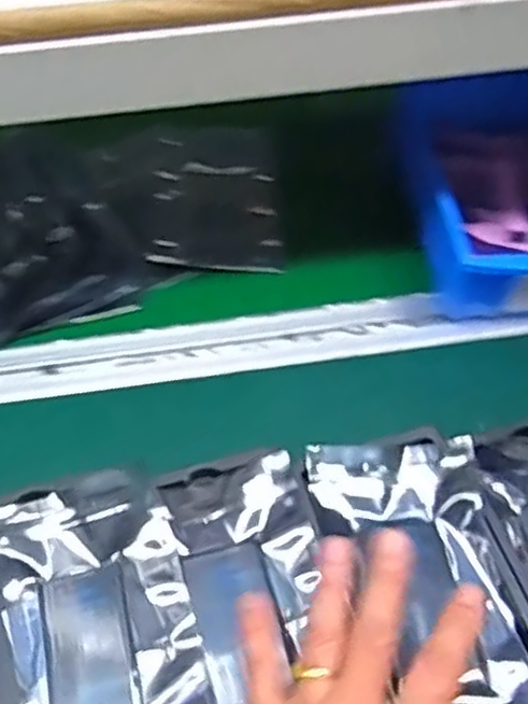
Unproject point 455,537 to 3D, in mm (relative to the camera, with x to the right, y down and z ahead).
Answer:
(102, 100, 429)

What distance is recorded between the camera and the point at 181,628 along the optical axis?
0.381 m

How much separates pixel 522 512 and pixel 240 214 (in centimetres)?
28.8

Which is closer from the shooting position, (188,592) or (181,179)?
(188,592)

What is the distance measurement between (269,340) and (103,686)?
0.775 ft

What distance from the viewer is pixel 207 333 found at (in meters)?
0.512

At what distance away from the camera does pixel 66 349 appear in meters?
0.499

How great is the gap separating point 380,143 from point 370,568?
34.2 cm

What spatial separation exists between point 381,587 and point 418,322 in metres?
0.219

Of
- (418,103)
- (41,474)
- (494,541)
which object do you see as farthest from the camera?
(41,474)

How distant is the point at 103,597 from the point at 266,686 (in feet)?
0.317

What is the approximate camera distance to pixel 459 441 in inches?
17.37

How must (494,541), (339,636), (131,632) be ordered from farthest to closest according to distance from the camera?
1. (494,541)
2. (131,632)
3. (339,636)

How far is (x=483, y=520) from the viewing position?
433mm

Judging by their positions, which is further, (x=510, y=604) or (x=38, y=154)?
(x=38, y=154)

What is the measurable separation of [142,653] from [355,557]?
0.115m

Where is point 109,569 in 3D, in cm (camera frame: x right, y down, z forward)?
(-8.1, 11.3, 39.8)

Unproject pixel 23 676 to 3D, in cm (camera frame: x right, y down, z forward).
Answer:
(-12.0, 16.2, 37.7)

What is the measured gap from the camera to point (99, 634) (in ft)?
1.264

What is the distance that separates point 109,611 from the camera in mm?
390

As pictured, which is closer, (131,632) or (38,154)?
(131,632)

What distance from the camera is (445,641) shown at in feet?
1.086

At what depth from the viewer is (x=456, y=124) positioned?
0.587 meters
